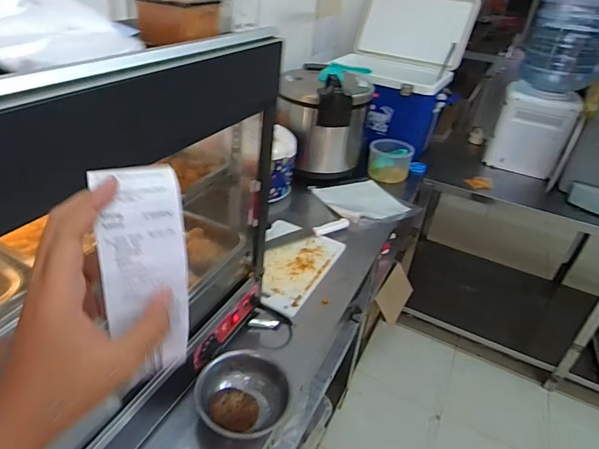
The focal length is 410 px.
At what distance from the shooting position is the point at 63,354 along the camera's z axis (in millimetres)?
237

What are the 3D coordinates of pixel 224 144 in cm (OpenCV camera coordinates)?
(-15.0, -16.0, 79.2)

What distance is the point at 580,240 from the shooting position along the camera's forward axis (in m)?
1.906

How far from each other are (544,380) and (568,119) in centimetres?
98.7

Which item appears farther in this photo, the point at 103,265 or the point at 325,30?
the point at 325,30

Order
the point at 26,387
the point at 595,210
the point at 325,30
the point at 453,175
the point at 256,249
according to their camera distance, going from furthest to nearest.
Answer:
the point at 453,175 → the point at 325,30 → the point at 595,210 → the point at 256,249 → the point at 26,387

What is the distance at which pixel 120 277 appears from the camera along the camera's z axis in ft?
0.872

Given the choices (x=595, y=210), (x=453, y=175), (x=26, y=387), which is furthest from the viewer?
(x=453, y=175)

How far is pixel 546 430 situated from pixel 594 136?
3.291 feet

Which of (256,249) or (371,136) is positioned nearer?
(256,249)

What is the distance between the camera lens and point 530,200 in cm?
169.7

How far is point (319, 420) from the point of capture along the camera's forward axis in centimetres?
125.6

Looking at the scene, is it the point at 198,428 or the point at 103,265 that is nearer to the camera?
the point at 103,265

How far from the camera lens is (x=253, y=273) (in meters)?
0.920

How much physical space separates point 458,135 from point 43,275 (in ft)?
6.716

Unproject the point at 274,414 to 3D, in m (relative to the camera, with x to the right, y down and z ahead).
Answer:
(-0.050, 0.347, 0.779)

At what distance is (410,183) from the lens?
1617 mm

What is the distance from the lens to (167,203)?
0.280m

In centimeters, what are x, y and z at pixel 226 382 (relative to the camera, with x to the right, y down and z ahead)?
(-14.3, 29.6, 78.9)

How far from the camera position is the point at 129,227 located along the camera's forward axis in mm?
269

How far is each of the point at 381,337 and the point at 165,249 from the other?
4.986 feet

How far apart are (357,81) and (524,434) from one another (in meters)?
1.351

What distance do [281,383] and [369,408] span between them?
3.166ft
